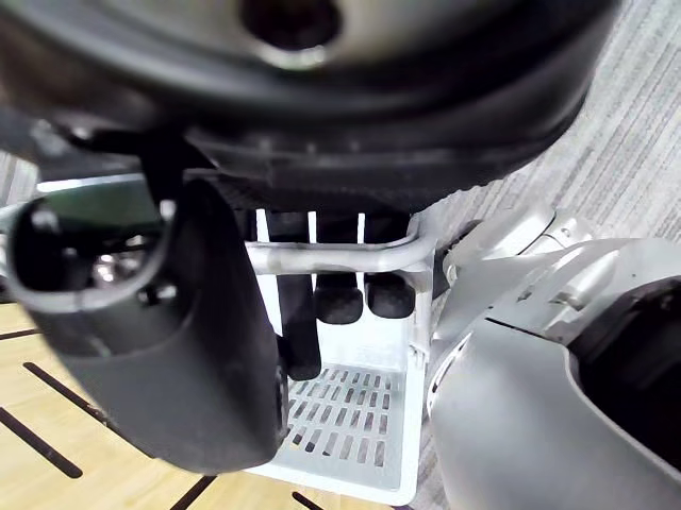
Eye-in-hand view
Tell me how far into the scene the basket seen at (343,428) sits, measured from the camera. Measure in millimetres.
317 mm

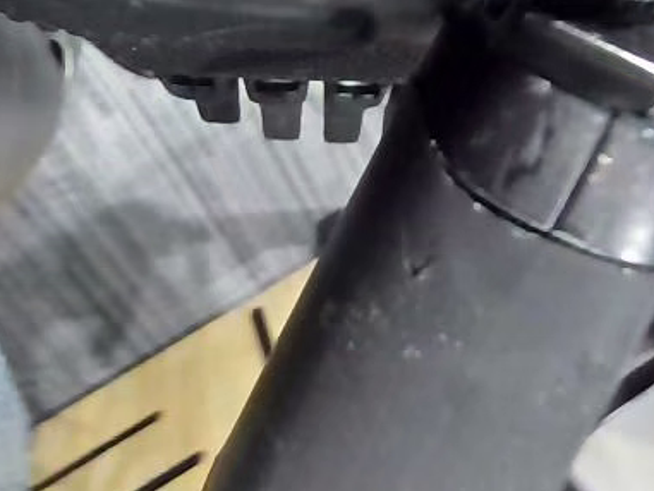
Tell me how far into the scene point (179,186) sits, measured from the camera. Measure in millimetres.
684 mm

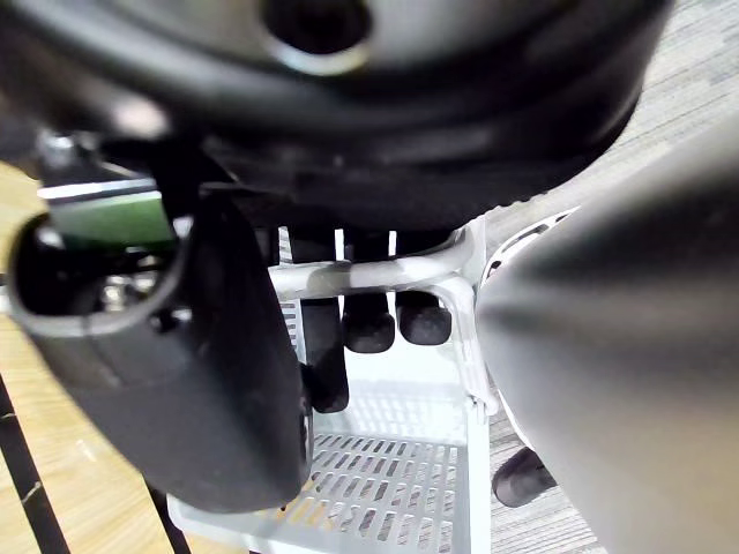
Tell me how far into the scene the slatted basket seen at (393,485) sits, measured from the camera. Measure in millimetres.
298 mm

